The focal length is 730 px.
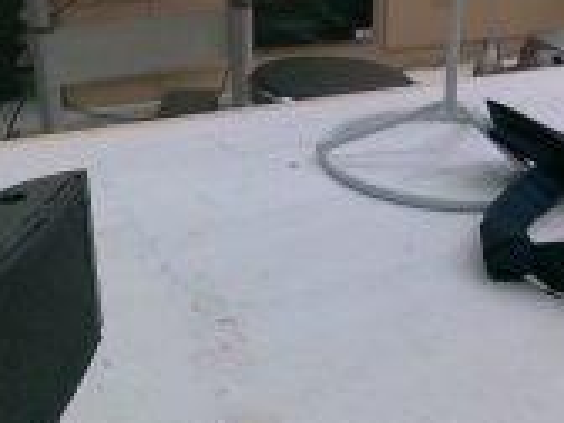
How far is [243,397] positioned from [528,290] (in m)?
0.115

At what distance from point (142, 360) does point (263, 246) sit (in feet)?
0.270

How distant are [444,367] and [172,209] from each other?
15.0 cm

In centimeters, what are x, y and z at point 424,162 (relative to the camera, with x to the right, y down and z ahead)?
(7.5, -2.6, 37.7)

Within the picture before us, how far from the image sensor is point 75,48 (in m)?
1.813

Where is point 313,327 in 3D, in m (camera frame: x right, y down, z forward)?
(0.011, 0.038, 0.241)

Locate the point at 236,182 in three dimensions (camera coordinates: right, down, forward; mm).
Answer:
(-21, -14, 354)

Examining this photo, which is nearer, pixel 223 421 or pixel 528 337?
pixel 223 421

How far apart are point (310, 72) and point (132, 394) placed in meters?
1.263

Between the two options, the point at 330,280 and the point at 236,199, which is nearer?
the point at 330,280

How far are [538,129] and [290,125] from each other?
6.02 inches

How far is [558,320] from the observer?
244 millimetres

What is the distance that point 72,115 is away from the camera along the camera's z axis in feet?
8.460

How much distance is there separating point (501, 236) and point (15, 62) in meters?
2.639

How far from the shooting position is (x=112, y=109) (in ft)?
8.738

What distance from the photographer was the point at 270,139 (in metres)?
0.410

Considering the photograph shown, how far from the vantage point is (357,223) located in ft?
1.025

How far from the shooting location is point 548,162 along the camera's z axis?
1.058ft

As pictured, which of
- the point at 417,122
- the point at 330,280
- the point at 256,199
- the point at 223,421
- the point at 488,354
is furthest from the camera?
the point at 417,122

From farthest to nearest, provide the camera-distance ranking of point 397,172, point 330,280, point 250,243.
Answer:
point 397,172 → point 250,243 → point 330,280

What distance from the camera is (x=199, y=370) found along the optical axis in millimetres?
221

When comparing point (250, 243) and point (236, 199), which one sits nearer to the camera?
point (250, 243)

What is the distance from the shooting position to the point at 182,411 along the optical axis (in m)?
0.205
